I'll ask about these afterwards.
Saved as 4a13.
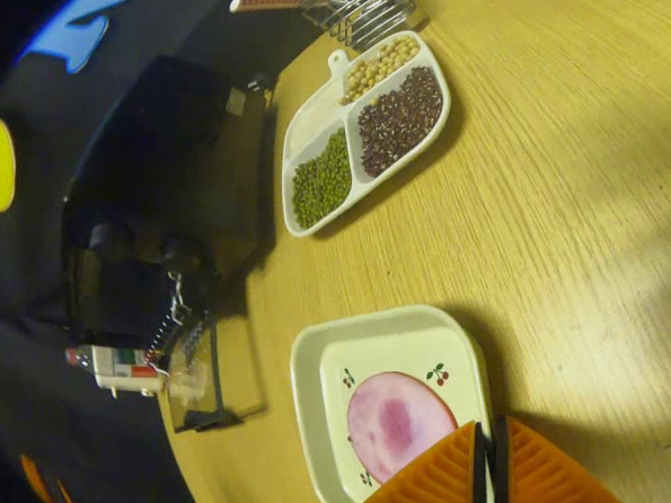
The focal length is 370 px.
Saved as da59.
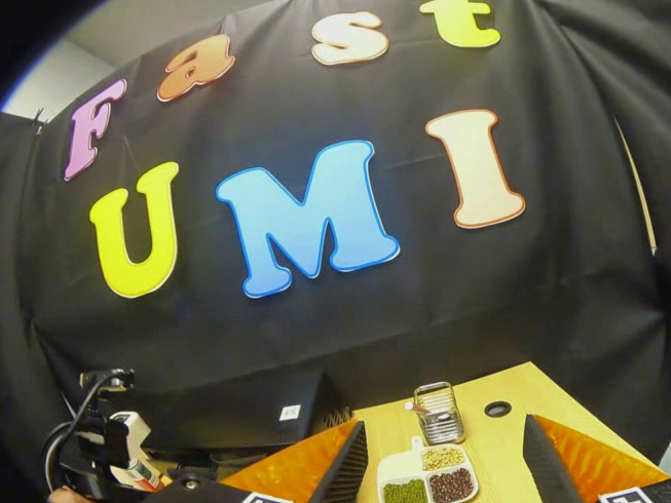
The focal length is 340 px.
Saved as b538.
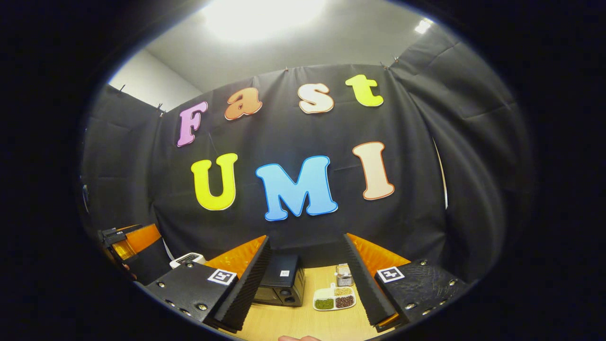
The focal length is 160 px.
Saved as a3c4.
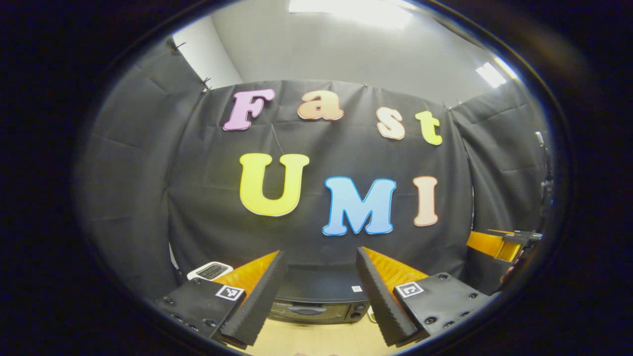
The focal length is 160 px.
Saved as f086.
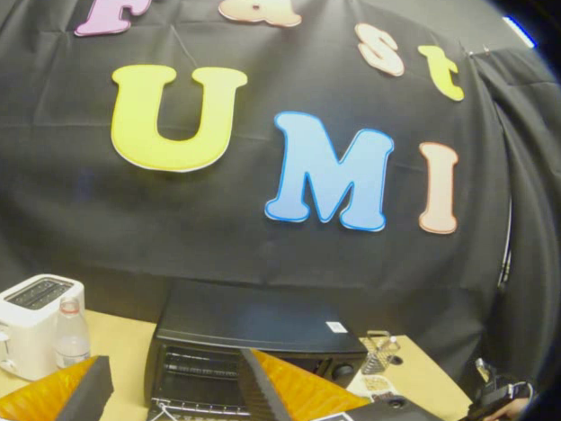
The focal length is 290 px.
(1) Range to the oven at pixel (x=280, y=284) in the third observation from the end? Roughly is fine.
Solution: About 0.34 meters.
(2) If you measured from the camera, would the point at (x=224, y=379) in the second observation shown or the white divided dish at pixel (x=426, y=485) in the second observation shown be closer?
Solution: The white divided dish at pixel (x=426, y=485) in the second observation shown.
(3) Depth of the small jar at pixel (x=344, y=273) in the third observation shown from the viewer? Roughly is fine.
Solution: About 0.48 meters.
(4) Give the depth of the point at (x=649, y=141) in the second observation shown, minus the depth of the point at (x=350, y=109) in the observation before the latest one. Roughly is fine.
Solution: -0.42 meters.
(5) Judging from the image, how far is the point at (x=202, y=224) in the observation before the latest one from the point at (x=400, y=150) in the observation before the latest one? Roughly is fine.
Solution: About 1.23 meters.
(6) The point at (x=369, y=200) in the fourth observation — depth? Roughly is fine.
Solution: About 0.76 meters.
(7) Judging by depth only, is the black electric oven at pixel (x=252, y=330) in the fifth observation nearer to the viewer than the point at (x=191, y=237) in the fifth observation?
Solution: Yes.
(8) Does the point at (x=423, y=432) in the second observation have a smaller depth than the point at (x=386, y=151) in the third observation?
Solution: Yes.
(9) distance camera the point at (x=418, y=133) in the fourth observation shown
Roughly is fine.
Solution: About 0.86 meters.
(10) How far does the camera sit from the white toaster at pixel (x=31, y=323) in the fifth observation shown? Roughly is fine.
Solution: About 0.29 meters.
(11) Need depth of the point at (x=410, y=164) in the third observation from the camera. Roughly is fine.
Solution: About 0.65 meters.
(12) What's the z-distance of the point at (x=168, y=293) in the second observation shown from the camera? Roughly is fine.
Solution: About 0.71 meters.
